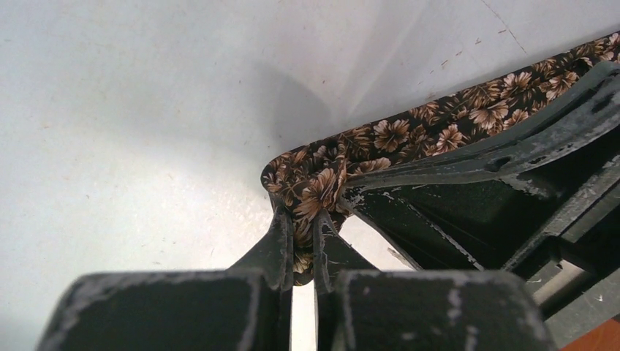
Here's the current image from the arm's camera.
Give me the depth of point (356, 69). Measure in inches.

Point (356, 69) sits about 6.8 in away.

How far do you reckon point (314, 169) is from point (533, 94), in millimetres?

Around 158 mm, point to point.

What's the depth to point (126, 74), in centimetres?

Somewhere near 13.6 cm.

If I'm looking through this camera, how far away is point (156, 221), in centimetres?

16.4 cm, roughly.

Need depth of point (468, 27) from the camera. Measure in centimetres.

Point (468, 27) sits about 18.7 cm away.

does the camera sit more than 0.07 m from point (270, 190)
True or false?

true

